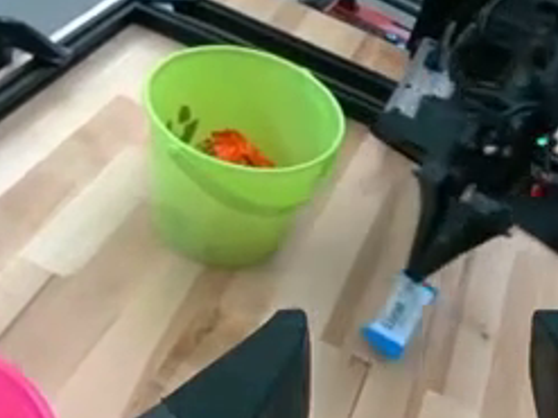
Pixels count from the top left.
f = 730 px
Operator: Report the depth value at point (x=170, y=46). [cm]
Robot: 77.6
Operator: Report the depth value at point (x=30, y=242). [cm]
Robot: 55.1
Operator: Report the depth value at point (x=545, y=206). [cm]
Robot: 45.9
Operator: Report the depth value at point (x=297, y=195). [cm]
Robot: 52.2
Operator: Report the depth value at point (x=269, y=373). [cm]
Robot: 8.2
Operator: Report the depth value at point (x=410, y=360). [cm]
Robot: 54.7
